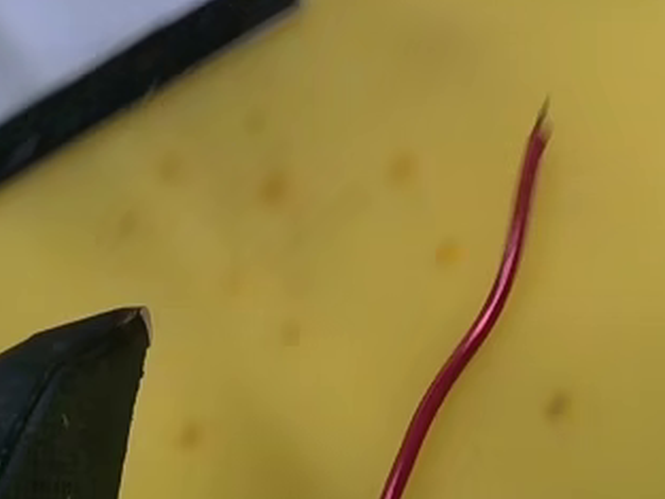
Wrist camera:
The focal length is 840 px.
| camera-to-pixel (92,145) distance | 7.3 inches |
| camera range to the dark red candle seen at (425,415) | 5.9 inches |
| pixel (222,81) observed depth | 7.5 inches |
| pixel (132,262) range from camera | 6.8 inches |
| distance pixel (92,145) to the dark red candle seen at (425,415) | 3.7 inches |
